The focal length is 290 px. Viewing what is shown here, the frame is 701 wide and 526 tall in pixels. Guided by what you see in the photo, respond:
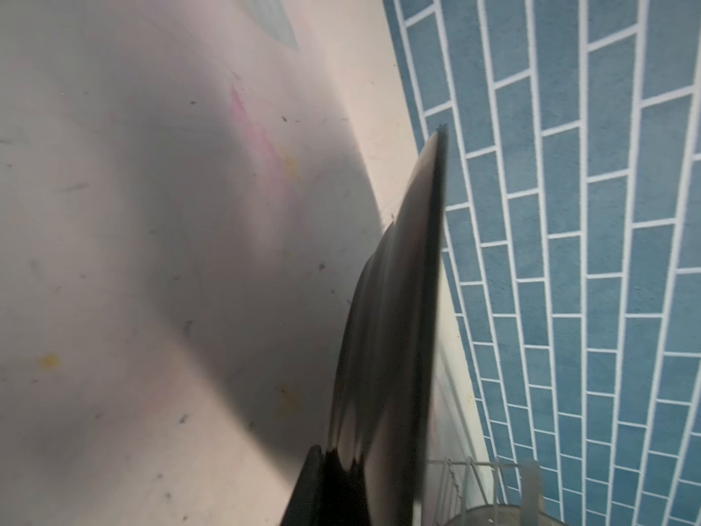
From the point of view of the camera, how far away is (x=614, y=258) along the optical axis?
389 millimetres

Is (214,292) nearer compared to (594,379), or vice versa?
(214,292)

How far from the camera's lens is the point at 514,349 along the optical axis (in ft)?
1.71

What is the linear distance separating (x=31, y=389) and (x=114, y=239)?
5.1 centimetres

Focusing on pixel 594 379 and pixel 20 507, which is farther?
pixel 594 379

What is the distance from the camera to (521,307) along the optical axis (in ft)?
1.56

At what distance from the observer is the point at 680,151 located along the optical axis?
0.32m

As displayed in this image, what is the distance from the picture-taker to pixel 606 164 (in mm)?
350

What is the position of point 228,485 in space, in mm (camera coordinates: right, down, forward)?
(-59, 101, 133)

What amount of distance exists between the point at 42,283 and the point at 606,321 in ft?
1.90

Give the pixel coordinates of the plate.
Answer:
(401, 319)

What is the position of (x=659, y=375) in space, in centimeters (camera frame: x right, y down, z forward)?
(45.0, 15.4, 43.2)

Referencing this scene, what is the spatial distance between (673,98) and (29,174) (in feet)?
1.57

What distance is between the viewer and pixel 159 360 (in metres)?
0.12

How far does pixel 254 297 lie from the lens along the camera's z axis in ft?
0.51

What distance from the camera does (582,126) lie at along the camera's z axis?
34.4 cm

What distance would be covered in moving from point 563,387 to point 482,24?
52.7cm

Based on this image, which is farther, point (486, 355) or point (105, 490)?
point (486, 355)
